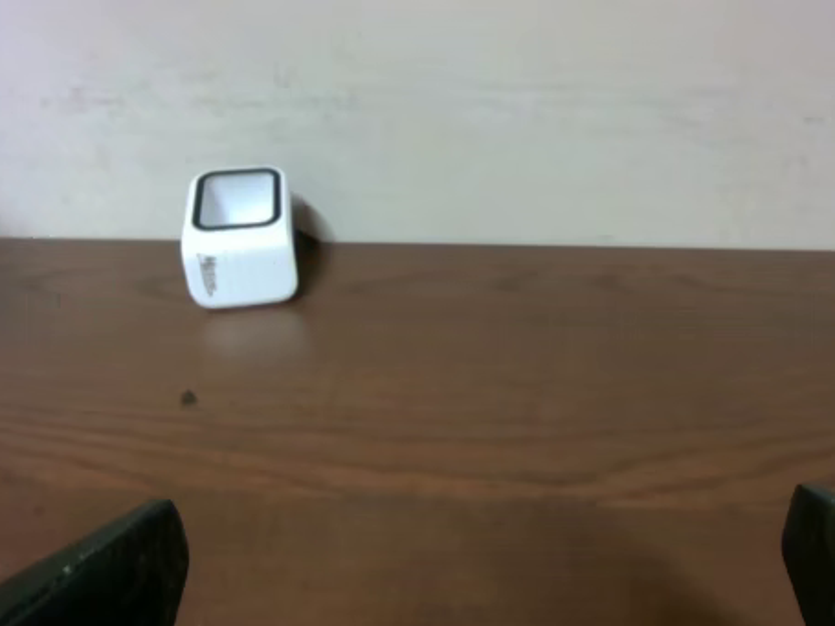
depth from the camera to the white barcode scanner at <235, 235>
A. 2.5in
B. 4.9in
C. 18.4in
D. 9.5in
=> C
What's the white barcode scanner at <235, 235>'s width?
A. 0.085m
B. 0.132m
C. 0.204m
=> A
